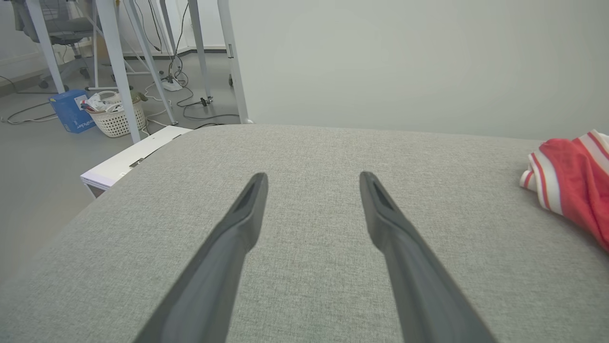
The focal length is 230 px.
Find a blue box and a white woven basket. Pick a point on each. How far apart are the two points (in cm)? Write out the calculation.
Blue box: pixel (71, 112), depth ≈ 113.2 cm
White woven basket: pixel (116, 116), depth ≈ 108.7 cm
Offset across the image ≈ 28.8 cm
Depth offset = 113.2 - 108.7 = 4.5 cm
Distance = √(offset across the image² + depth offset²) = √(28.8² + 4.5²) = 29.1 cm
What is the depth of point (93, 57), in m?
1.834
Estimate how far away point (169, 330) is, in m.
0.048
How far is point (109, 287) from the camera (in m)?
0.183
